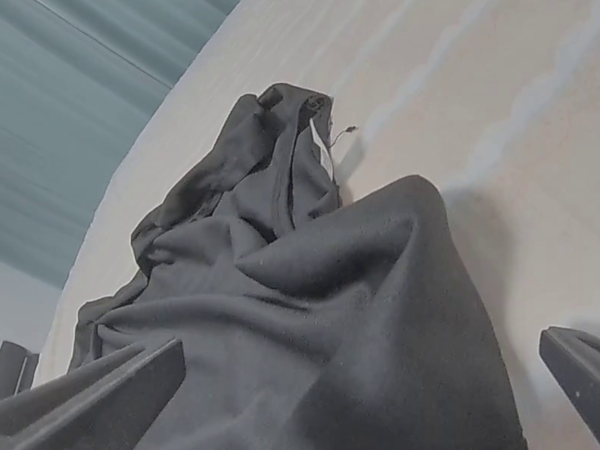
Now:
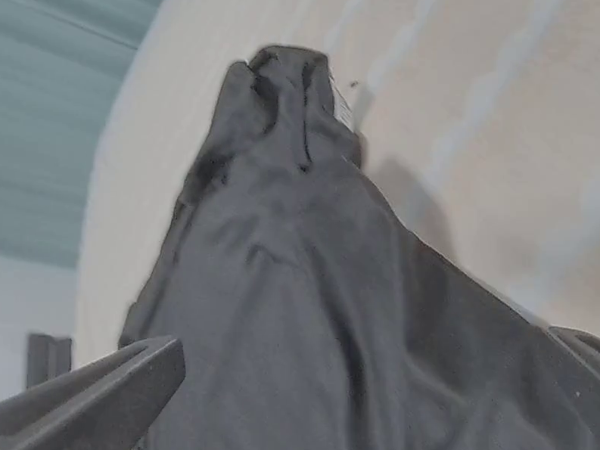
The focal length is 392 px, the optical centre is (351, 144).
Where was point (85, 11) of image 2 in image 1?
[128, 42]
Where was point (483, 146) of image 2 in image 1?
[485, 206]
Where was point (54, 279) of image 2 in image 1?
[40, 293]
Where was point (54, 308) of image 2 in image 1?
[32, 322]
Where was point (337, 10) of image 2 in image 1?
[352, 54]
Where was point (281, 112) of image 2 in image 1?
[275, 149]
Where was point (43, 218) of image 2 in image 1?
[45, 233]
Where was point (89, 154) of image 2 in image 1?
[103, 181]
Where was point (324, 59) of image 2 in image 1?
[328, 102]
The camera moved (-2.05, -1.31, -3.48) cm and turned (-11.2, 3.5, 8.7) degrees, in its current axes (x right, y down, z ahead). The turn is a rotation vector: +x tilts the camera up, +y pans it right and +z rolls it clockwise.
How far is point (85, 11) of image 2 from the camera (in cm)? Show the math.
Match in image 1: (128, 42)
Lens distortion: too large to triangulate
Depth by eye ≈ 136.1 cm
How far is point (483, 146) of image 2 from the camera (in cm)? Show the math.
Match in image 1: (485, 206)
Lens distortion: small
Corrected for the turn = (485, 206) rotated by (11.2, -3.5, -8.7) degrees = (460, 110)
Disparity in y = 110 - 146 = -36 px
Pixels from centre = 110 - 144 = -34 px
Depth = (focal length * move down - pixels from centre * move ahead) / disparity = (392 * (-1.31) - (-34) * (-3.48)) / (-36) = (-513.52 - 118.32) / (-36) = -631.84 / (-36) = 17.6 cm
